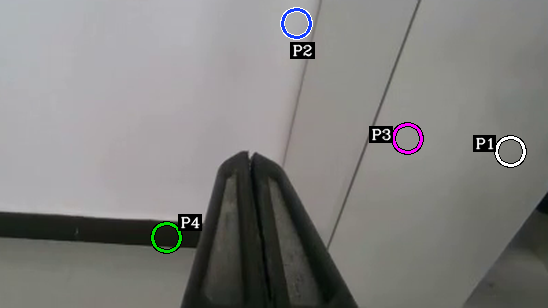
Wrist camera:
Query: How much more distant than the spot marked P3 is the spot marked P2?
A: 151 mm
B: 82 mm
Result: A: 151 mm
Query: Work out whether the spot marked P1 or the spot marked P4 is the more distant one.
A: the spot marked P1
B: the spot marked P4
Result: B: the spot marked P4
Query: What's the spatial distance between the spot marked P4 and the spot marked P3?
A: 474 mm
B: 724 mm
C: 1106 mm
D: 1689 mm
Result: A: 474 mm
